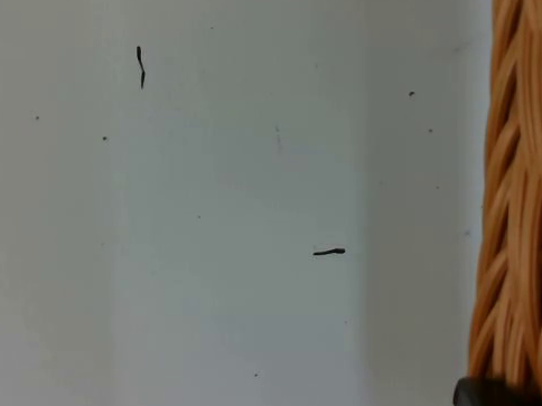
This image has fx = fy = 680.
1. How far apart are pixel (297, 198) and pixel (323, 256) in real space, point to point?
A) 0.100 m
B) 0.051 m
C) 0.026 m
C
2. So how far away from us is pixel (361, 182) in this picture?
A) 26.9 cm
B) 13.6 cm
A
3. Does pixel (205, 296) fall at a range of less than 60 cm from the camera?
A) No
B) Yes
B
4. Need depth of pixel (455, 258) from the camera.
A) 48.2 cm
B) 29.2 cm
B
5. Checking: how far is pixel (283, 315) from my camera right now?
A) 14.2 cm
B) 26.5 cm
B
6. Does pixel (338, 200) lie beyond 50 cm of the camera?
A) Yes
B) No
B
